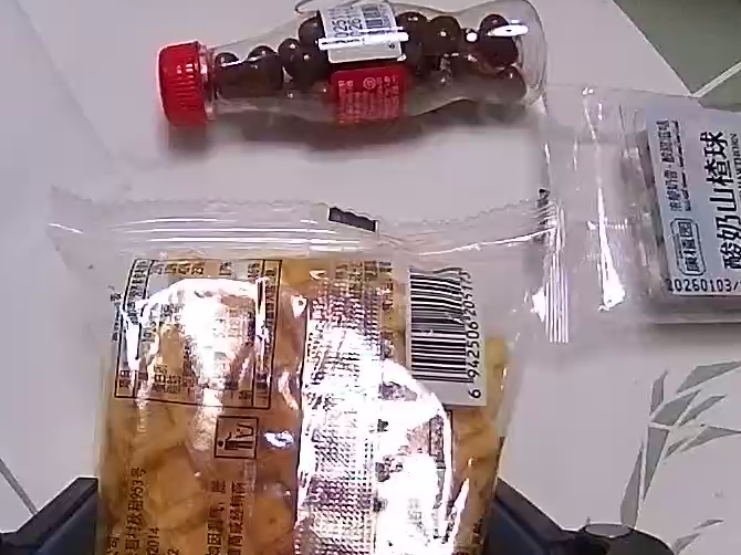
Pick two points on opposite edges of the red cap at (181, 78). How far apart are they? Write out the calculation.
Physical size ≈ 2.1 cm
Opposite edges: (180, 42), (184, 126)
Size in pixels = √((184 - 180)² + (126 - 42)²) = 84 px
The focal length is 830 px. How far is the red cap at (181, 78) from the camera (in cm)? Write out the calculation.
Depth = focal length · physical size / size in pixels = 830 · 2.1 / 84 = 20.8 cm
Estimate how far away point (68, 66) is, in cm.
22.5
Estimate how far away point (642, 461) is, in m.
0.185
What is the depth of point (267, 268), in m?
0.145
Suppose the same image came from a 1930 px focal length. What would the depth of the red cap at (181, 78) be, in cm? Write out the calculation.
Depth = focal length · physical size / size in pixels = 1930 · 2.1 / 84 = 48.2 cm
